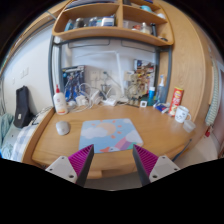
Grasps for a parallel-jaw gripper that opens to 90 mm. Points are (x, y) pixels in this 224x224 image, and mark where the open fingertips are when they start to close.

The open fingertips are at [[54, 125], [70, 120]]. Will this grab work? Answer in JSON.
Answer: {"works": false, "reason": "misses"}

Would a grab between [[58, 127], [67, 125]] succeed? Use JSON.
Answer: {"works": false, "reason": "too_narrow"}

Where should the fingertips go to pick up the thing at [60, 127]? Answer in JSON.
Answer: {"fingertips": [[55, 131], [71, 125]]}

